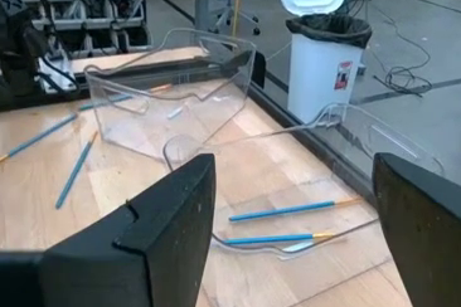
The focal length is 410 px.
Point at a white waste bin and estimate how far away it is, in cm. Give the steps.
Position in the image: (329, 35)
Edge pixels: (292, 38), (370, 33)
Span in pixels = sqrt((370 - 292)**2 + (38 - 33)**2) = 78 px
True span ~ 41.6 cm
Depth = focal length * true span / span in pixels = 410 * 41.6 / 78 = 218.7 cm
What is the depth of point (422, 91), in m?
2.943
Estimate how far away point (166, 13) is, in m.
3.872
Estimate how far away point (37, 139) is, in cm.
58.7
